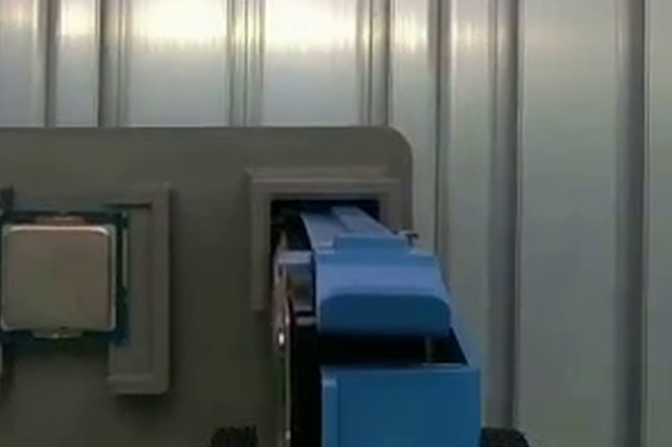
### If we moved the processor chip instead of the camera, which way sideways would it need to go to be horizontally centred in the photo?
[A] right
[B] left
A

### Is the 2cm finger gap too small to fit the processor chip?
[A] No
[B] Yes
B

